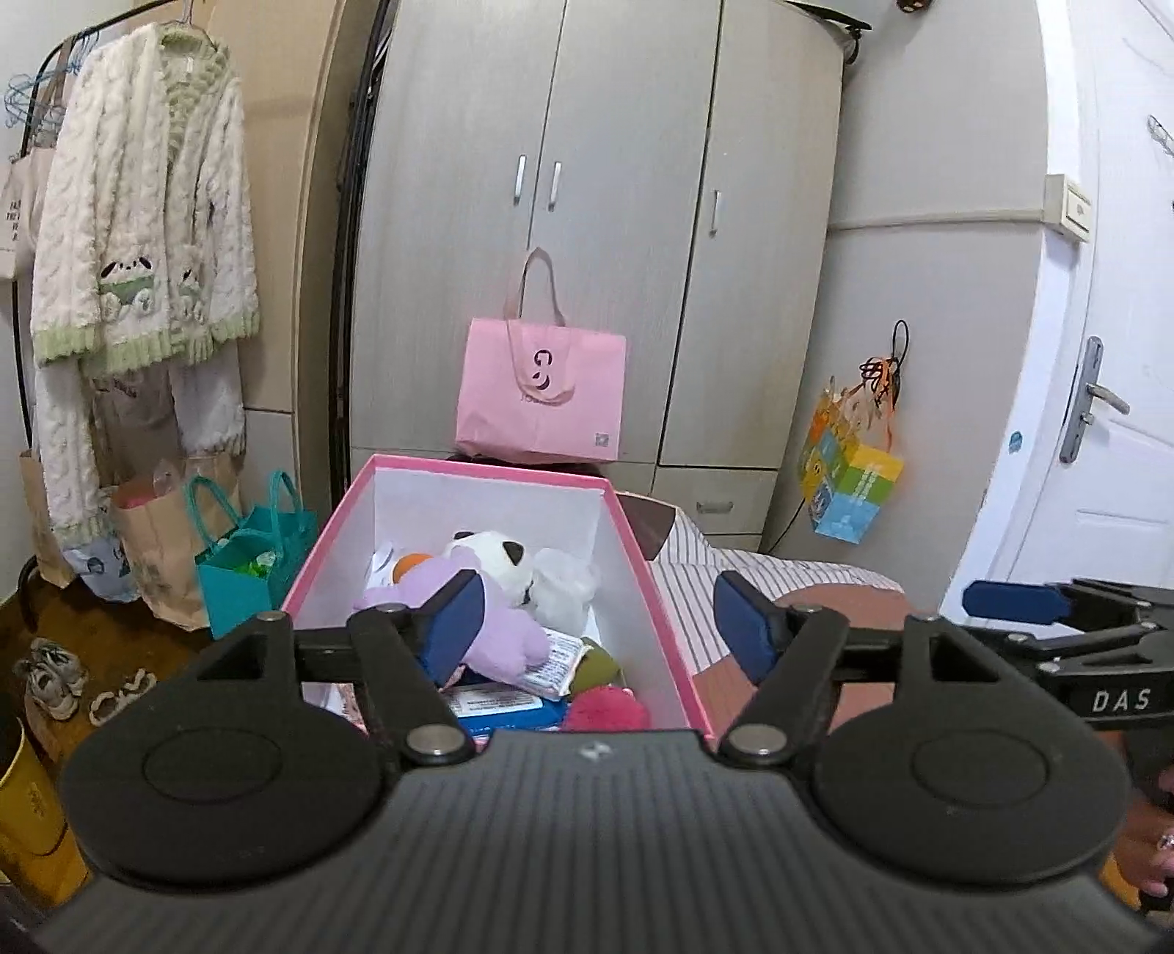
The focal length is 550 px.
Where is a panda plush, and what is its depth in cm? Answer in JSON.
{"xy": [507, 564], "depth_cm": 39.1}
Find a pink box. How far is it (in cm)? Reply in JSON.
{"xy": [409, 501], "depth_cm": 44.6}
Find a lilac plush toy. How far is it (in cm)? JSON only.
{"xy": [511, 643], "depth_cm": 30.1}
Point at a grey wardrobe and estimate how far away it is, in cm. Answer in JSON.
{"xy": [658, 144], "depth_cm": 101.8}
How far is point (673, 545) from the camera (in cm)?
67.2
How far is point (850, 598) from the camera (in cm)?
54.0
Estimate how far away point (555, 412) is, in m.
1.04
